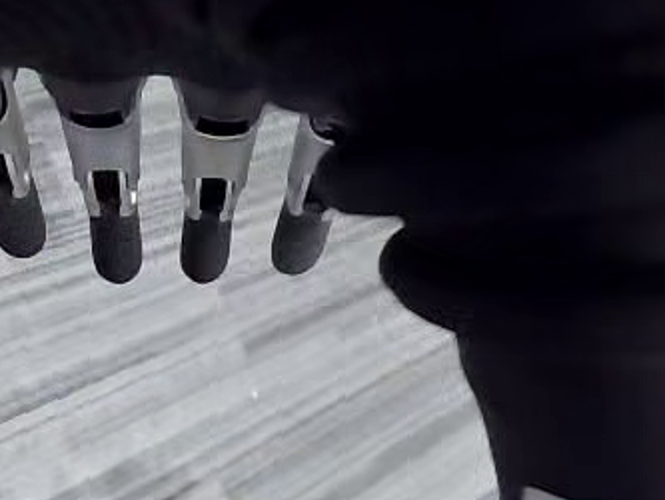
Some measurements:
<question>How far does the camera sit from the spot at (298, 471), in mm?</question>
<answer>714 millimeters</answer>
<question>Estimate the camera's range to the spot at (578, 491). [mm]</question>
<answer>100 millimeters</answer>
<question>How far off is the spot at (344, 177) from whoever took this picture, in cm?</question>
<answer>9.4 centimeters</answer>
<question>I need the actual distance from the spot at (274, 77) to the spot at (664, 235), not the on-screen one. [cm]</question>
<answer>5.0 centimeters</answer>
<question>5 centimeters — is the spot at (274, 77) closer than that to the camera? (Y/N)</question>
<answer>N</answer>
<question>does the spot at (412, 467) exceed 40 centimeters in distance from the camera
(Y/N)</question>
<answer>Y</answer>
